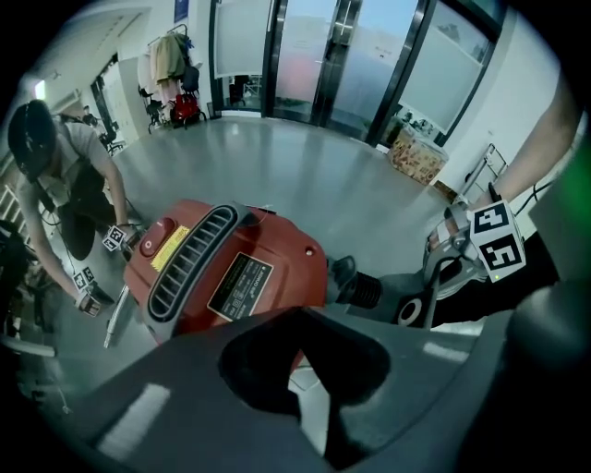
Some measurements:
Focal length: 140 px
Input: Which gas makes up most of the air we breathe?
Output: Nitrogen
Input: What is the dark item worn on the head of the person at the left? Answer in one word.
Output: Cap
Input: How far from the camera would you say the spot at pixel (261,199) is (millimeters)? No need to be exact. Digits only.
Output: 734
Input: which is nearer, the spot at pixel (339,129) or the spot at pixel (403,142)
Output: spot at pixel (403,142)
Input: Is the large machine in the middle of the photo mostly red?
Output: Yes, the machine's body is mostly red.
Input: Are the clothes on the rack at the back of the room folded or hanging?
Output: The clothes on the rack are hanging.
